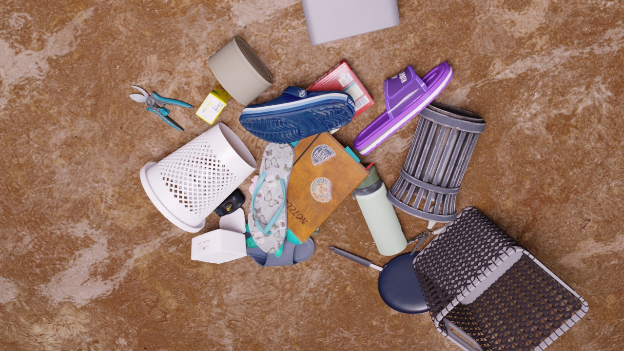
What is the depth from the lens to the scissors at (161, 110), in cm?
104.2
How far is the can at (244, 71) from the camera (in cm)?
94.6
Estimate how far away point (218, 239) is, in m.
1.036
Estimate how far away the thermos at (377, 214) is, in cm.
109.1
